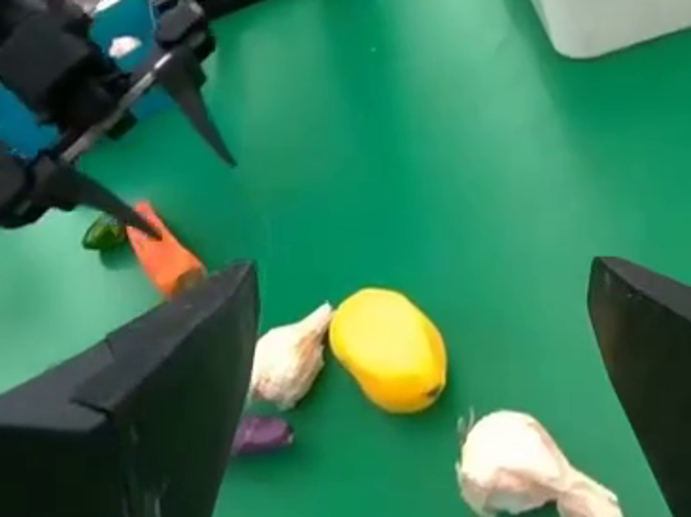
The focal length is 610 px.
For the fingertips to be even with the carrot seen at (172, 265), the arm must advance 26.7 cm.
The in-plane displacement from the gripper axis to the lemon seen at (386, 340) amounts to 0.3 cm right and 11.9 cm down.
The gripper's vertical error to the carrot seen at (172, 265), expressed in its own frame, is 13.7 cm down.
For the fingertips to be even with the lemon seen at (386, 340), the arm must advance 15.5 cm.
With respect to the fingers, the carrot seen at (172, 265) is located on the left.
